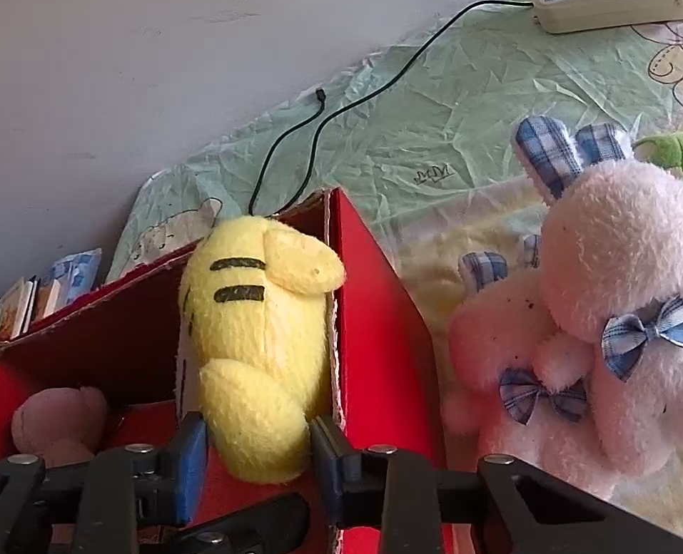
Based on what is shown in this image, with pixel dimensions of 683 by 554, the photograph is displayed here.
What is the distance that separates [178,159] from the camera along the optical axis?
2.357 ft

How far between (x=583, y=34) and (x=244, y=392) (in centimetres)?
49.1

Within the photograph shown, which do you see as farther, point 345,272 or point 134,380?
point 134,380

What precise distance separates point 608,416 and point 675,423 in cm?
3.1

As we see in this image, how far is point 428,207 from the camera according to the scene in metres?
0.409

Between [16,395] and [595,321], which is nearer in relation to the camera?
[595,321]

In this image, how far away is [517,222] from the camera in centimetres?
36.0

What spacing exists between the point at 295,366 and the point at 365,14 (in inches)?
21.55

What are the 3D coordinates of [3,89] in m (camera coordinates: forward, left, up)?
(0.602, 0.459, 0.271)

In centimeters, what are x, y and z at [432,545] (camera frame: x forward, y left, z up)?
(6.5, -1.3, -3.6)

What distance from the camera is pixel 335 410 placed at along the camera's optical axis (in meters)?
0.174

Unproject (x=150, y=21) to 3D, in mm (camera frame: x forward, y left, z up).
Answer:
(572, 224, 318)

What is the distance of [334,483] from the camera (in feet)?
0.328

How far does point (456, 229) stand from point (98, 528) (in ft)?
1.149

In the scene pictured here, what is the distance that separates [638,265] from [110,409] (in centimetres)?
35.4

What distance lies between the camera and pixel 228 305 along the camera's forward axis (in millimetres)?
180

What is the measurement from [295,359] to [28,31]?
2.104ft

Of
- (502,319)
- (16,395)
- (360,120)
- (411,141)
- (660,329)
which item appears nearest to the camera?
(660,329)

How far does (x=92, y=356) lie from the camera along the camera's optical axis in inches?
13.29

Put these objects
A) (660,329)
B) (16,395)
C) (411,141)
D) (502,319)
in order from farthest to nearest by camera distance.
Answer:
1. (411,141)
2. (16,395)
3. (502,319)
4. (660,329)

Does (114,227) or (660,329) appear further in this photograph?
(114,227)

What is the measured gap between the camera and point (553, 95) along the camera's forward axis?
0.422 meters

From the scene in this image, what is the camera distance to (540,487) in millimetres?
82
